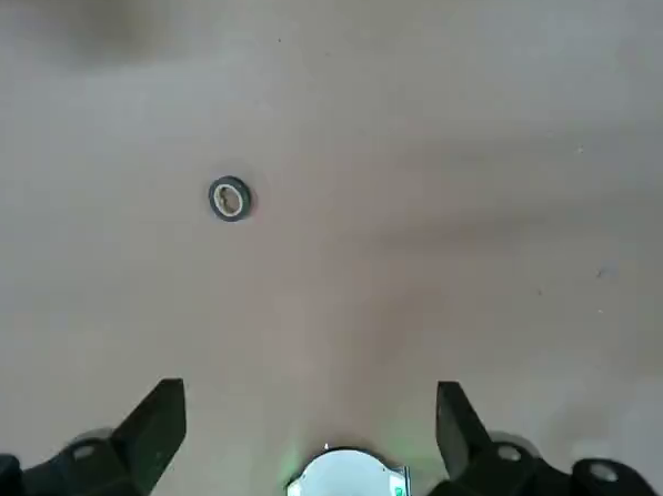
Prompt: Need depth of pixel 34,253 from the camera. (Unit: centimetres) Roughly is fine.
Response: 58

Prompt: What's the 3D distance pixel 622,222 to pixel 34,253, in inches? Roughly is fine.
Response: 31

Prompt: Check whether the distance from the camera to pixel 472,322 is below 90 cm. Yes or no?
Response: Yes.

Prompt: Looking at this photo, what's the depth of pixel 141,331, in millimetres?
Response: 612

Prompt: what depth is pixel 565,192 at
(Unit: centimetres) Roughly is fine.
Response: 54

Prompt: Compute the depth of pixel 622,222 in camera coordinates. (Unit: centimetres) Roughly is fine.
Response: 55

